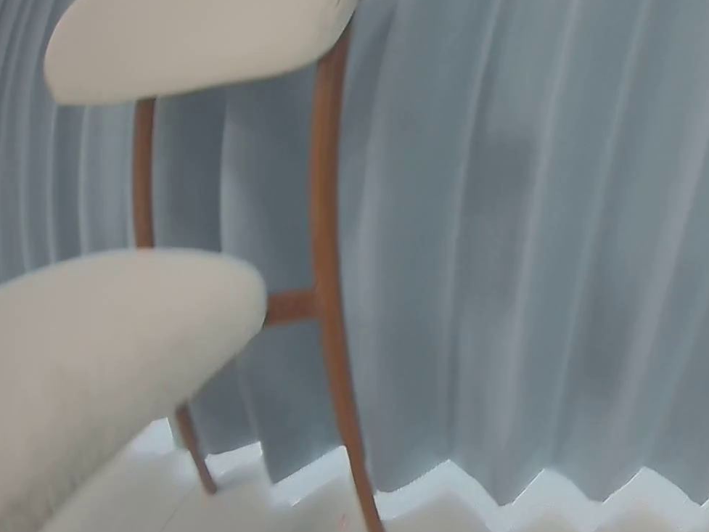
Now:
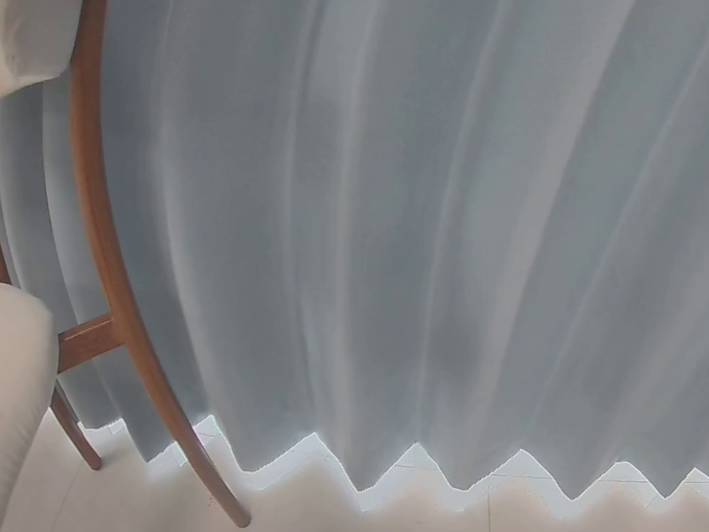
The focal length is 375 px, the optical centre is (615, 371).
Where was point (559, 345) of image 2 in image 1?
[677, 356]
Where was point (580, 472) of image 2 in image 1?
[704, 482]
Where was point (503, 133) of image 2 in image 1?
[638, 176]
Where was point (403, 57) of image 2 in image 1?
[571, 120]
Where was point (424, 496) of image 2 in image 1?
[558, 514]
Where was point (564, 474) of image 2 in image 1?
[690, 483]
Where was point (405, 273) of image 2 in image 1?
[559, 292]
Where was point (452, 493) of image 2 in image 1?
[587, 509]
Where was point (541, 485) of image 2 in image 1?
[665, 499]
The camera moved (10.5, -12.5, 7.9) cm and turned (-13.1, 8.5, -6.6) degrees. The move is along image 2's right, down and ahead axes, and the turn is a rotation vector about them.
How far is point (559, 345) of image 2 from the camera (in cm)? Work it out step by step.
In image 1: (677, 356)
Lens distortion: small
With the camera's turn undone = (677, 356) rotated by (13.1, -8.5, 6.6) degrees = (628, 273)
Shift in y = 273 − 345 = -72 px
Pixels from centre = 273 − 371 = -98 px
Depth = (focal length × move down − pixels from centre × move ahead) / shift = (375 × (-12.5) − (-98) × 7.9) / (-72) = (-4687.5 − (-774.2)) / (-72) = -3913.3 / (-72) = 54.4 cm
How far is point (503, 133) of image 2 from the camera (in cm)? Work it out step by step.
In image 1: (638, 176)
Lens distortion: too large to triangulate
Depth by eye ≈ 30.7 cm
